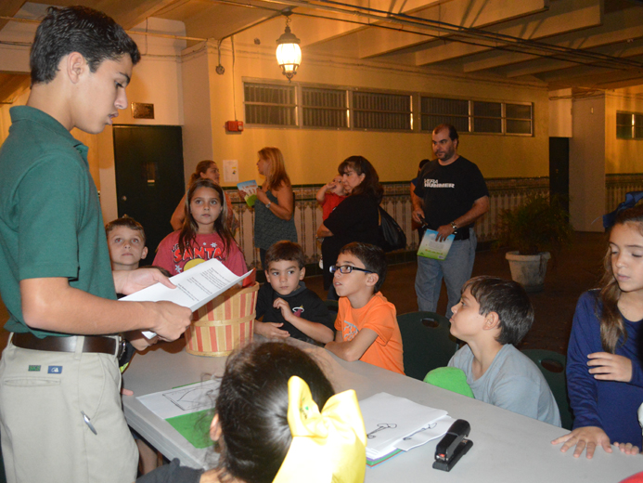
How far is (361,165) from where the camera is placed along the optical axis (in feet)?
12.4

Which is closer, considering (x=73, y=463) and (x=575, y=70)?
(x=73, y=463)

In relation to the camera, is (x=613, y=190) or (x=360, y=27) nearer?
(x=360, y=27)

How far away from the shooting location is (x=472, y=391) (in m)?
1.91

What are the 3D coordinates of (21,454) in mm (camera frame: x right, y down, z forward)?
(-678, 482, 1204)

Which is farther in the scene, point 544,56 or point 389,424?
point 544,56

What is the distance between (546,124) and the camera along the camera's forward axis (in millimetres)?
11118

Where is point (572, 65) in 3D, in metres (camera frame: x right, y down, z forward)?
(4.44, -3.11, 9.31)

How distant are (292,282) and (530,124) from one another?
958 cm

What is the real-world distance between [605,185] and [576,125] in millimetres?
1547

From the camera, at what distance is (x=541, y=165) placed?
36.4 ft

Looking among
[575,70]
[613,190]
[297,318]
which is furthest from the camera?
[613,190]

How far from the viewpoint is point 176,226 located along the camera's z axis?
446cm

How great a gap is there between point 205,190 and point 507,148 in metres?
8.66

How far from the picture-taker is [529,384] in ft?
5.63

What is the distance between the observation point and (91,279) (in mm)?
1244

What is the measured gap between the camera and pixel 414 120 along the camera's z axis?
8.83m

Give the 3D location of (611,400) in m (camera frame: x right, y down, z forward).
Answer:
(0.99, 0.54, 1.78)

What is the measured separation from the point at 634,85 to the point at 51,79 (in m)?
13.8

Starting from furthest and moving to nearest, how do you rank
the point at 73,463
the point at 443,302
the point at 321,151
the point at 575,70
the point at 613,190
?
1. the point at 613,190
2. the point at 575,70
3. the point at 321,151
4. the point at 443,302
5. the point at 73,463

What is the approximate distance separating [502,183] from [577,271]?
2911 millimetres

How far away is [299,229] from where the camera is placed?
7.68 meters

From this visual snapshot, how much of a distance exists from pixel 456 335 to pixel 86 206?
1.38 meters
